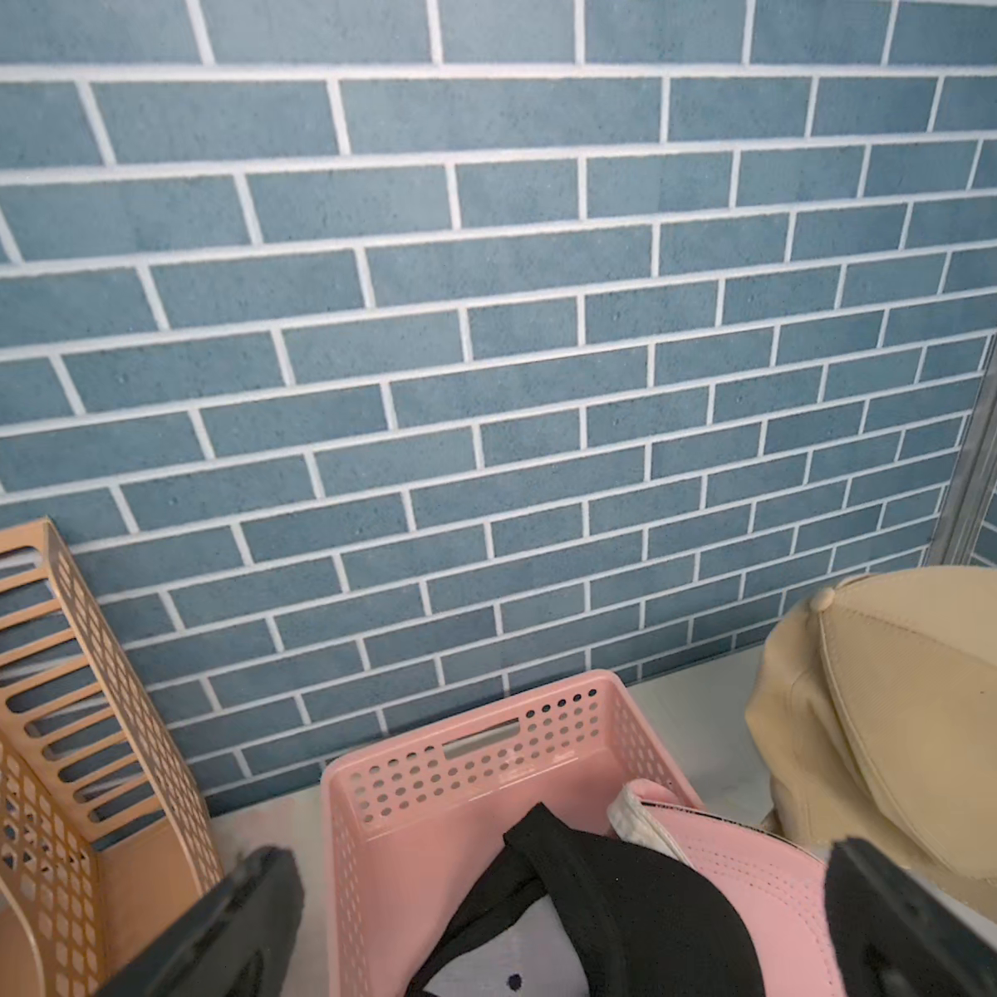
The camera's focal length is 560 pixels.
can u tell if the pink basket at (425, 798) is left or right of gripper left
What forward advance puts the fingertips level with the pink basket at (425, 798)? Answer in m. 0.268 m
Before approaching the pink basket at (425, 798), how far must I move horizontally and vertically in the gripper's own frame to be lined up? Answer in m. 0.114 m left and 0.314 m down
